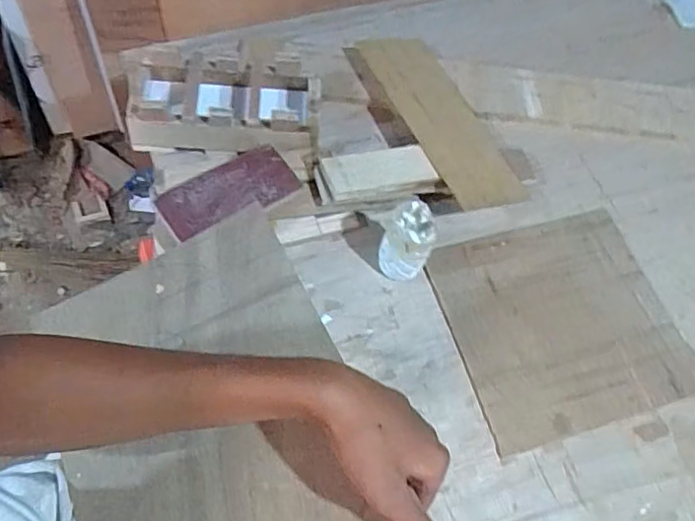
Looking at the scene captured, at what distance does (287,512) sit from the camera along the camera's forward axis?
389 mm

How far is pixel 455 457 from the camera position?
27.99 inches

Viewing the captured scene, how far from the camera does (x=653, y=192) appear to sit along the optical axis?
94.8 centimetres

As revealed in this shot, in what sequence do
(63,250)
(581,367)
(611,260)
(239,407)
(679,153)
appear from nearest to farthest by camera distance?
(239,407)
(581,367)
(611,260)
(679,153)
(63,250)

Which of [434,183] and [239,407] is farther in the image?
[434,183]

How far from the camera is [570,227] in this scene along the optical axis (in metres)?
0.892

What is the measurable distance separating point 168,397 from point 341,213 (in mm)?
524

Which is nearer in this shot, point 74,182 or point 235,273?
point 235,273

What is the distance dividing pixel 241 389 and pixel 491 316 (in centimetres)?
52.1

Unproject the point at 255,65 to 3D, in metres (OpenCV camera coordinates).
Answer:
(-0.140, -0.293, 0.883)

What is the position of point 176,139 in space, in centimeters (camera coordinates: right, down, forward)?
(-25.1, -17.6, 84.6)

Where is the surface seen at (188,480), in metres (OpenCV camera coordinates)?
(-0.115, 0.159, 0.408)

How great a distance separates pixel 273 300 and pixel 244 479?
0.466ft

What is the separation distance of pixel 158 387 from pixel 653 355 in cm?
69.1

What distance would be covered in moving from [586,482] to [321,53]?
0.754 m

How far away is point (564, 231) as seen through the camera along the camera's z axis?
2.907 feet

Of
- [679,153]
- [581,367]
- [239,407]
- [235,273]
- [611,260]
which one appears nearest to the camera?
[239,407]

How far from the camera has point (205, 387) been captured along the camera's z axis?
360 millimetres

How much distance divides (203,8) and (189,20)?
46 mm

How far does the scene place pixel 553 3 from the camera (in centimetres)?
115.2

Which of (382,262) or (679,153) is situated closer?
(382,262)

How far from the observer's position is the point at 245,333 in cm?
46.5

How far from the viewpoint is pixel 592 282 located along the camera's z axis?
2.780ft
